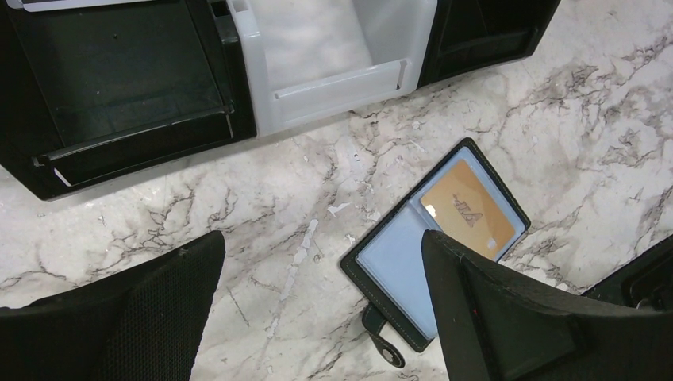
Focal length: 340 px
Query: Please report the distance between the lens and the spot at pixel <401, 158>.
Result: 28.2 centimeters.
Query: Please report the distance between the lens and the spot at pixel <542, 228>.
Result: 32.8 centimeters.
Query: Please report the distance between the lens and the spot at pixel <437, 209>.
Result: 28.2 centimeters.
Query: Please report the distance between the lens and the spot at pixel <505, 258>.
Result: 31.4 centimeters.
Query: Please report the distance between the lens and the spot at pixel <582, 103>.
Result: 35.0 centimeters.
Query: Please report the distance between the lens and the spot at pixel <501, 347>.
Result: 8.0 centimeters.
